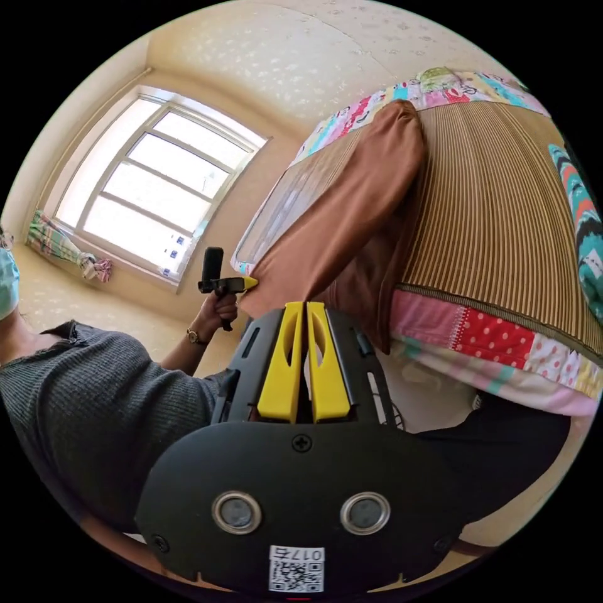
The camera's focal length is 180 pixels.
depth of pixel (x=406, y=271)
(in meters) 0.240 meters
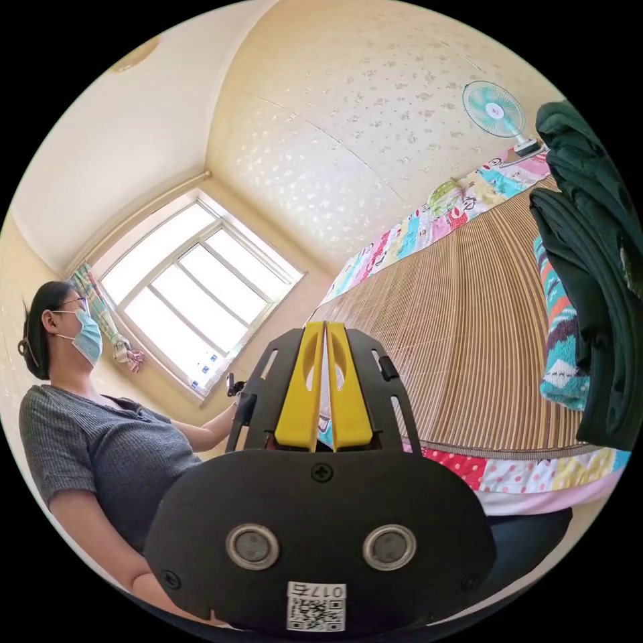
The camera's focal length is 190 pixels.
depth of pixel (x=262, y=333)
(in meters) 1.676 meters
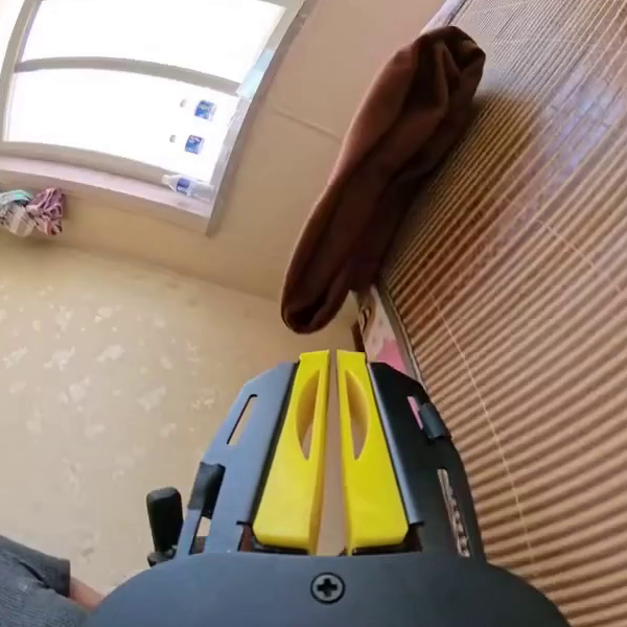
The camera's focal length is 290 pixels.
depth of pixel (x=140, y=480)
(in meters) 0.590 meters
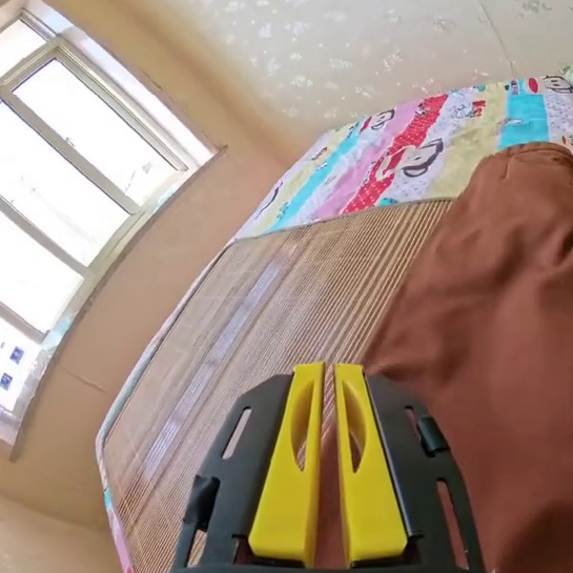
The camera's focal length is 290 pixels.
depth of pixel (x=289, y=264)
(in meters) 0.622 meters
